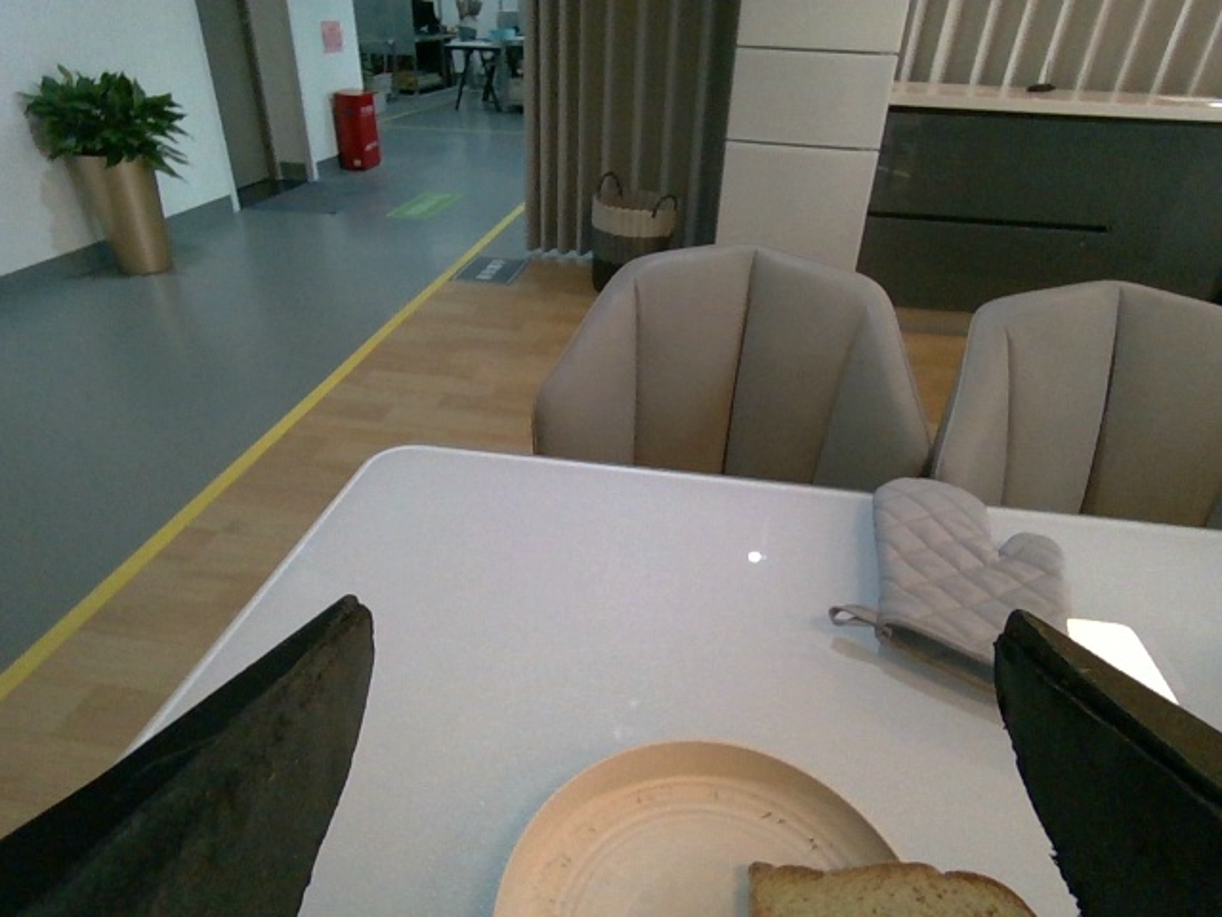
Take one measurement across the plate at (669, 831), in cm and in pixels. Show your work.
Actual size ≈ 18.9 cm
Edge pixels: (526, 829), (875, 829)
Size in pixels = 875 − 526 = 349 px
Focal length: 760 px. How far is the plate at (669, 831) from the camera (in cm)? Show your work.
Distance from the camera = focal length × actual size / size in pixels = 760 × 18.9 / 349 = 41.2 cm
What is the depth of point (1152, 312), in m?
0.826
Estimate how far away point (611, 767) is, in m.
0.446
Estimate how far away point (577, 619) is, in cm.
61.2
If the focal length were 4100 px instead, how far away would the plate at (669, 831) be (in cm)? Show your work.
Distance from the camera = focal length × actual size / size in pixels = 4100 × 18.9 / 349 = 222.0 cm
